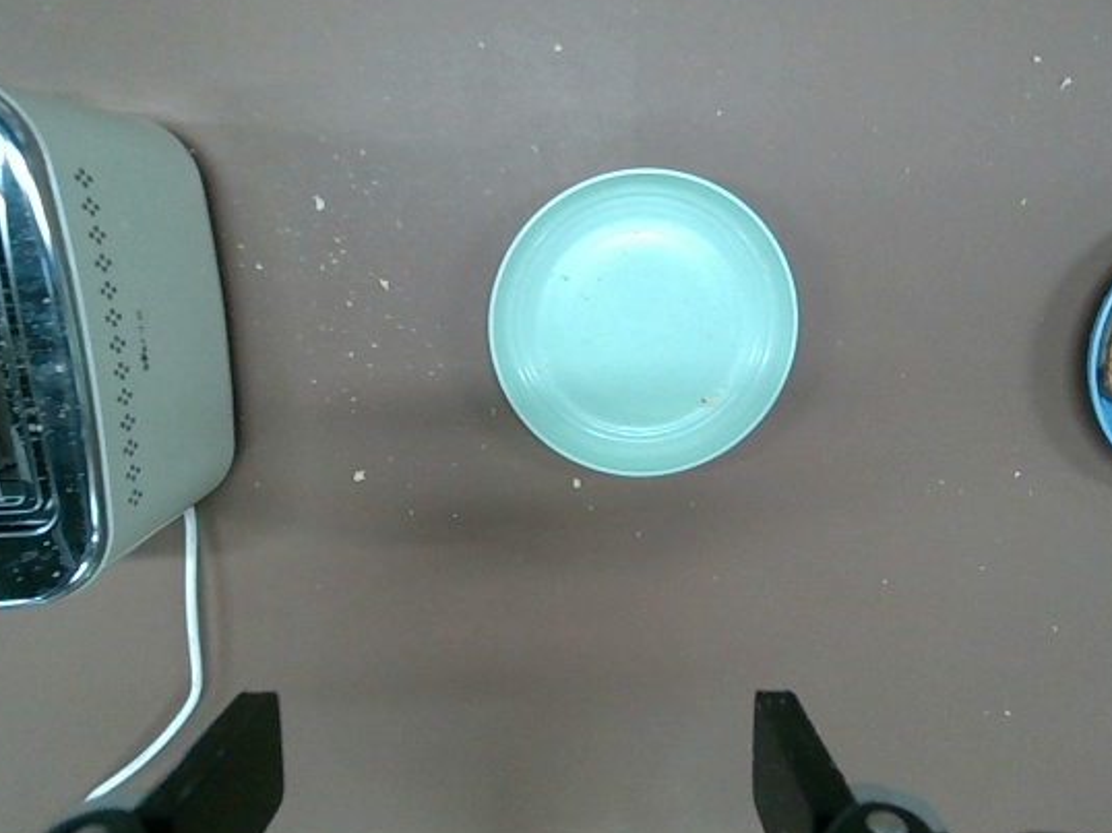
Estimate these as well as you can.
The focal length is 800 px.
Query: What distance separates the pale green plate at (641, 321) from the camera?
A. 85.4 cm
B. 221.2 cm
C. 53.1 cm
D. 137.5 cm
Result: C.
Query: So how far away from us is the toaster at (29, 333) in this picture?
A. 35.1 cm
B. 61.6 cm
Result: A.
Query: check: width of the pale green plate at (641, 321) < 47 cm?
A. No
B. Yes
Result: B.
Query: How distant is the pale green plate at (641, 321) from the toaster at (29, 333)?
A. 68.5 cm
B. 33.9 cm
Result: B.
